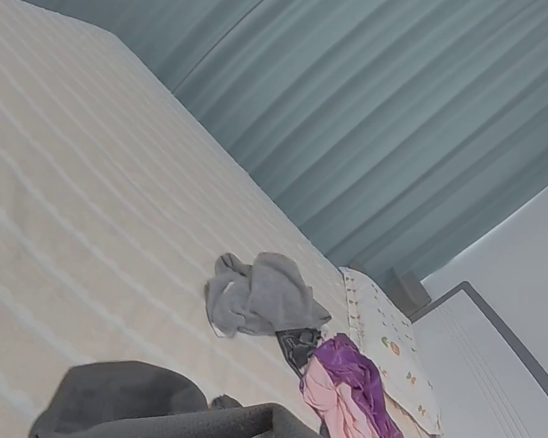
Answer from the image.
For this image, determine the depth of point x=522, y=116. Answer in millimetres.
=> Approx. 1462 millimetres
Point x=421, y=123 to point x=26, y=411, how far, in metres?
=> Approx. 1.78 metres
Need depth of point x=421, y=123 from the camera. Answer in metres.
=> Approx. 1.56 metres
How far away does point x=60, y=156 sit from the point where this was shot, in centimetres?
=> Approx. 49 centimetres
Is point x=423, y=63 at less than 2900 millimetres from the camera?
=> Yep
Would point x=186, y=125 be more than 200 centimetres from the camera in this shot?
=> Nope
